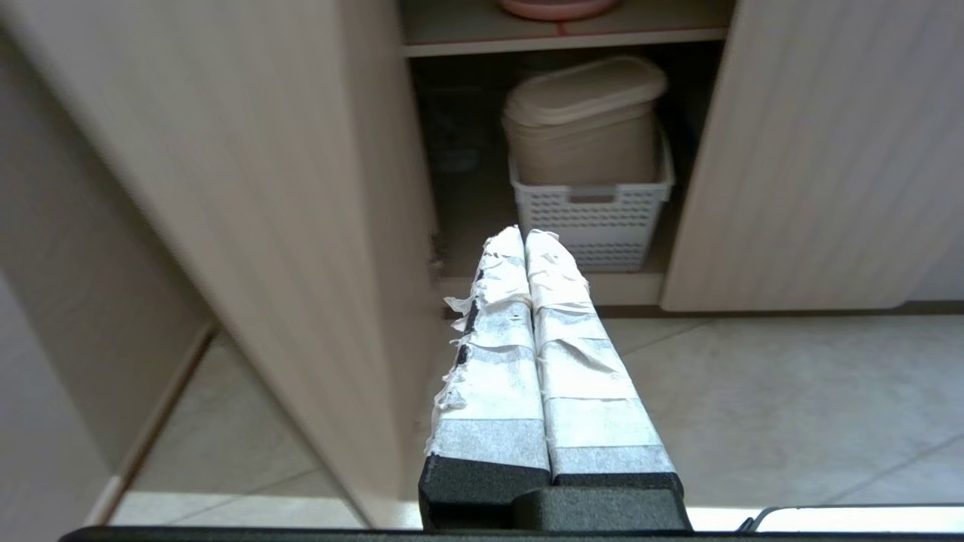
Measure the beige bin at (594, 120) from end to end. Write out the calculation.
Actual size ~ 23.3 cm
Edges: (503, 122), (654, 119)
Size in the image = sqrt((654 - 503)**2 + (122 - 119)**2) = 151 px
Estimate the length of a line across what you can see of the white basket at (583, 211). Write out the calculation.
Actual size ~ 24.1 cm
Edges: (520, 221), (667, 200)
Size in the image = sqrt((667 - 520)**2 + (221 - 200)**2) = 148 px
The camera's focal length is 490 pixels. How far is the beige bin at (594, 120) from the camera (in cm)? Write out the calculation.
Distance from the camera = focal length * actual size / size in the image = 490 * 23.3 / 151 = 75.6 cm
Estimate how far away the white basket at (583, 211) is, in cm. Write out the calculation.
Distance from the camera = focal length * actual size / size in the image = 490 * 24.1 / 148 = 79.8 cm
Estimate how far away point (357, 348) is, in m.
0.540
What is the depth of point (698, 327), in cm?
90.4
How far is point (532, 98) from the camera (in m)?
0.752
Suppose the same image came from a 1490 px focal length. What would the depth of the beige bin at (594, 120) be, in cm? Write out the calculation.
Distance from the camera = focal length * actual size / size in the image = 1490 * 23.3 / 151 = 229.9 cm
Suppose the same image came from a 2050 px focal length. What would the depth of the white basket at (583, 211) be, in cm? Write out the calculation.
Distance from the camera = focal length * actual size / size in the image = 2050 * 24.1 / 148 = 333.8 cm
